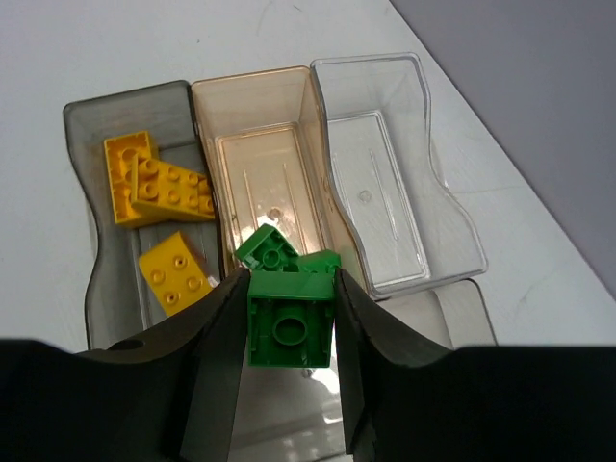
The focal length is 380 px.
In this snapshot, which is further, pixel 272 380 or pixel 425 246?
pixel 425 246

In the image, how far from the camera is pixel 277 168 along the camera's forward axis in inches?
11.84

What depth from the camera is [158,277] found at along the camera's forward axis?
0.233 metres

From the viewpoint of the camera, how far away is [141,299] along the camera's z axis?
0.270 metres

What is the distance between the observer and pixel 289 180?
0.981 ft

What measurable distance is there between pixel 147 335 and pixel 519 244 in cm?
30.6

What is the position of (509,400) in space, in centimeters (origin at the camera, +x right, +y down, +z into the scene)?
(1.7, 1.4, 3.1)

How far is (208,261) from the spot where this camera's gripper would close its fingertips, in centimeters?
14.4

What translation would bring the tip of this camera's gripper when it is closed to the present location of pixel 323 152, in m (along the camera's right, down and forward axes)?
(0.017, -0.073, 0.103)

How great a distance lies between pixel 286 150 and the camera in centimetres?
30.5

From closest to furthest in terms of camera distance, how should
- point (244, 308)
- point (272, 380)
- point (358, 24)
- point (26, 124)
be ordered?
point (244, 308) → point (272, 380) → point (26, 124) → point (358, 24)

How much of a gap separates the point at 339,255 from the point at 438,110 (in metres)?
0.169

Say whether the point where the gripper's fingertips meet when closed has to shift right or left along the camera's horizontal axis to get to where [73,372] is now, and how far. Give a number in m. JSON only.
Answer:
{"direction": "left", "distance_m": 0.020}

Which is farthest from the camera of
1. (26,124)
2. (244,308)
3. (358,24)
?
(358,24)

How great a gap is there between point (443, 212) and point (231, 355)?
0.206 meters

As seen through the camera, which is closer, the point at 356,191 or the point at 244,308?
the point at 244,308

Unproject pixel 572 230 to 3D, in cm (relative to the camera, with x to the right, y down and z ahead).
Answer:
(21.6, -0.5, 30.6)

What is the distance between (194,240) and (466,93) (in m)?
0.262

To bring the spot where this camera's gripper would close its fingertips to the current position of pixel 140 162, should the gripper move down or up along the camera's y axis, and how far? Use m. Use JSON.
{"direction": "up", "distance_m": 0.064}

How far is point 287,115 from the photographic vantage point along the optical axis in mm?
297

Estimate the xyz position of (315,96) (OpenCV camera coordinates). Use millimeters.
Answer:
(4, -91, 245)

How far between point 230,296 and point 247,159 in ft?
0.675

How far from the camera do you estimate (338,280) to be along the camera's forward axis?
0.132 m

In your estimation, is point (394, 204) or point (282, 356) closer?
point (282, 356)

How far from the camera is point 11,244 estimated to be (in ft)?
0.888

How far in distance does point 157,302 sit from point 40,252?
93 mm

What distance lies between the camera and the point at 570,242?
1.021ft
